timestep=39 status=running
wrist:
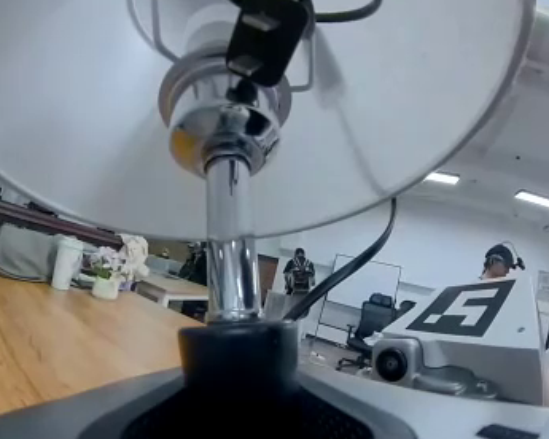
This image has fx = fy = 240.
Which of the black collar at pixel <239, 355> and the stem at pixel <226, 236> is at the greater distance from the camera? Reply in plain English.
I'd go with the stem.
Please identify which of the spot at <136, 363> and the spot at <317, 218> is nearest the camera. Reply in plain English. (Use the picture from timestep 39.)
The spot at <317, 218> is nearer the lens.
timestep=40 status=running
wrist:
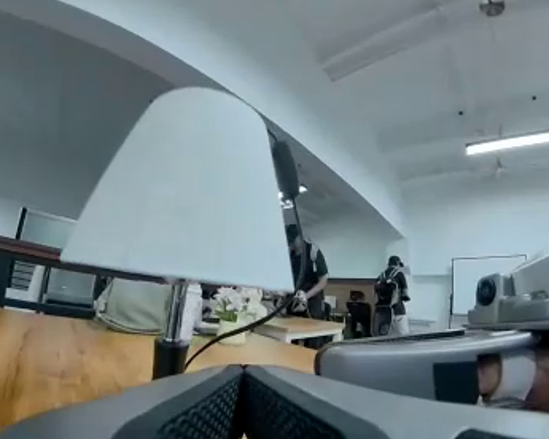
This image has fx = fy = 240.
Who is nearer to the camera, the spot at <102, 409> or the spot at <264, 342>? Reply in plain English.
Looks like the spot at <102, 409>.
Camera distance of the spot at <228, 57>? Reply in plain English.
Maybe 58.2 inches.
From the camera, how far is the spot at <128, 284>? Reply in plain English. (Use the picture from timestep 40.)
The camera is 27.5 inches from the spot at <128, 284>.
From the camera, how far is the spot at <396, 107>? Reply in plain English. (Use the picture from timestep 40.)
The spot at <396, 107> sits about 115.1 inches away.
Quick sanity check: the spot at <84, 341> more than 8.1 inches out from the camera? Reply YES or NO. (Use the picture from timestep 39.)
YES.
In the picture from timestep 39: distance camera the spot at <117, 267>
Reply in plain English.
Roughly 30.4 inches.
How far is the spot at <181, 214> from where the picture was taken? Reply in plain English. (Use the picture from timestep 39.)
Around 5.9 inches.
